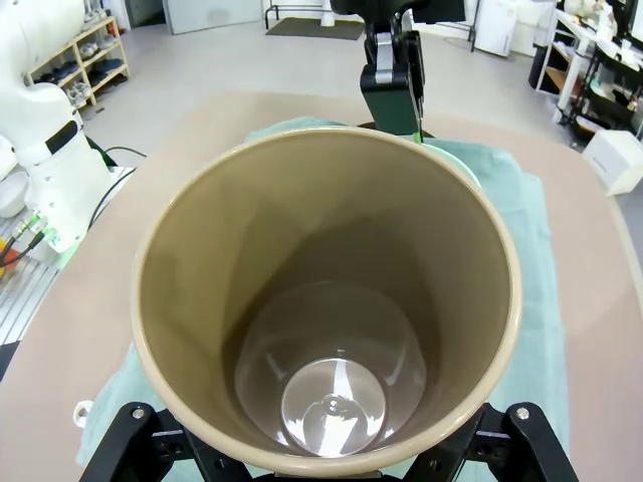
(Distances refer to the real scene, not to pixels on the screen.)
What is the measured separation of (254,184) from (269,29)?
11.716 ft

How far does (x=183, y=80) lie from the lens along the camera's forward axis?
2399 millimetres

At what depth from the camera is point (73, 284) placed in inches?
11.73

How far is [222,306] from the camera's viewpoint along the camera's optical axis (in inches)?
4.96

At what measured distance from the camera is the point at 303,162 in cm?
11.7

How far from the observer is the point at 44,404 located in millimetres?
222

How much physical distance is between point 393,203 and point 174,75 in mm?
2984

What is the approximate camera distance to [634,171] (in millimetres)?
1460

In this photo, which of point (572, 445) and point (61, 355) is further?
point (61, 355)

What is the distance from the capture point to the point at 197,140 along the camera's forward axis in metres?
0.441

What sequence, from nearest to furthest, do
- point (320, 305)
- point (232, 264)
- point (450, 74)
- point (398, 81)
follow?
point (232, 264) → point (320, 305) → point (398, 81) → point (450, 74)

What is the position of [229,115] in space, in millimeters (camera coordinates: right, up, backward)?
(-135, 188, -476)

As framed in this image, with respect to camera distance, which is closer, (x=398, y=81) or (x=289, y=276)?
(x=289, y=276)

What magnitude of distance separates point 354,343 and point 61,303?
297mm

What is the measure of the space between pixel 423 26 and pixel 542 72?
4.181 ft

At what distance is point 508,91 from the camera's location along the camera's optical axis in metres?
2.335

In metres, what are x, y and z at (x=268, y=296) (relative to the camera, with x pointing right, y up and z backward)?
(-0.023, -0.019, -0.144)

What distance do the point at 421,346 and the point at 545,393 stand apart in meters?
0.154

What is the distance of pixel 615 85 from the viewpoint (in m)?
1.661

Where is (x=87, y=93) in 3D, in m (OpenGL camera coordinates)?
(-1.815, 1.190, -2.182)

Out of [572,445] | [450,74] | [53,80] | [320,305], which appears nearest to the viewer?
[320,305]

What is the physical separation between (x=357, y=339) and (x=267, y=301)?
1.65 inches
